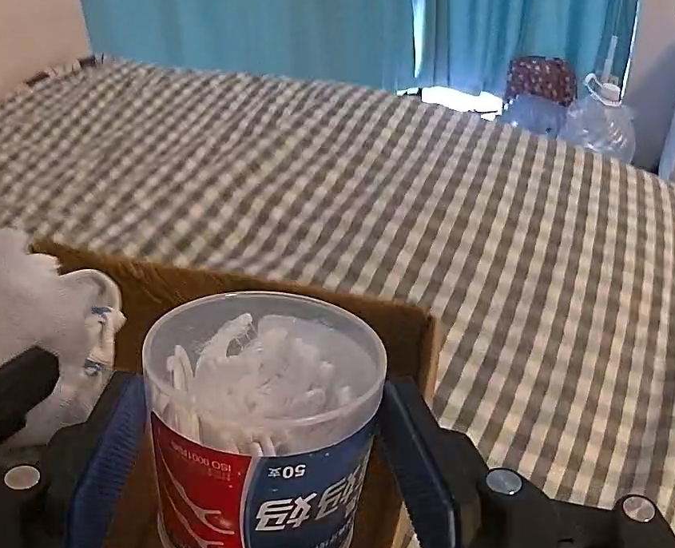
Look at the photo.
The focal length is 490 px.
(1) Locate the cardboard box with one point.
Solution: (x=410, y=341)
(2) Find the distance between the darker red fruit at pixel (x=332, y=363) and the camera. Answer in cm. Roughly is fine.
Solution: darker red fruit not visible
